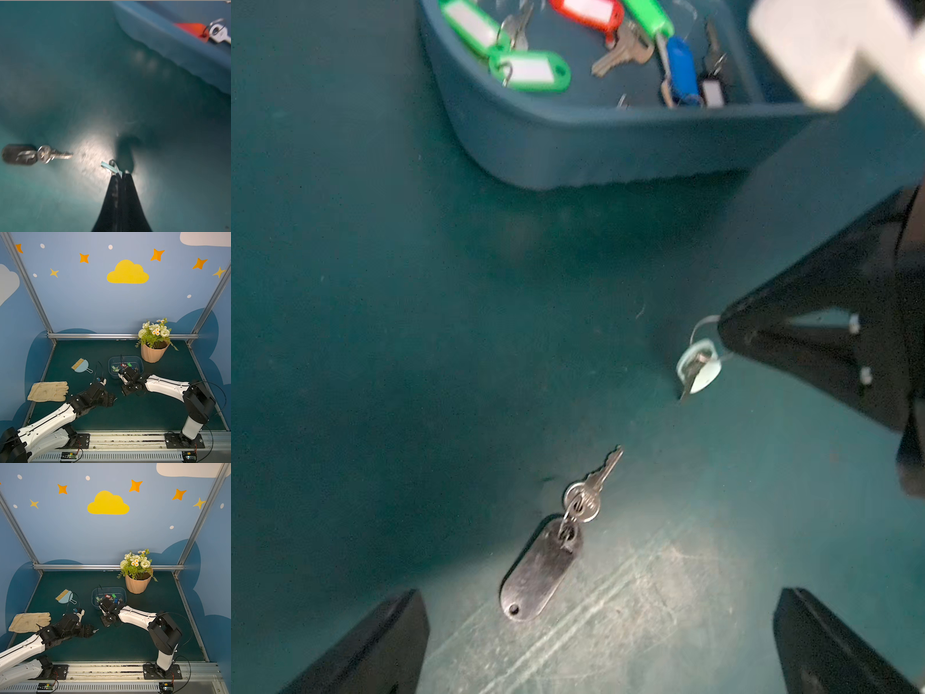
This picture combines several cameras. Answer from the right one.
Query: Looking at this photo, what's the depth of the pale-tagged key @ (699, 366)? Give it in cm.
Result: About 21.1 cm
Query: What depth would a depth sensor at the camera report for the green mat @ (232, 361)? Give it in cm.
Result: About 15.7 cm
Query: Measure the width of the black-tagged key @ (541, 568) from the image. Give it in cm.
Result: About 2.3 cm
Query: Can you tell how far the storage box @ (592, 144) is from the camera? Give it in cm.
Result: About 17.1 cm
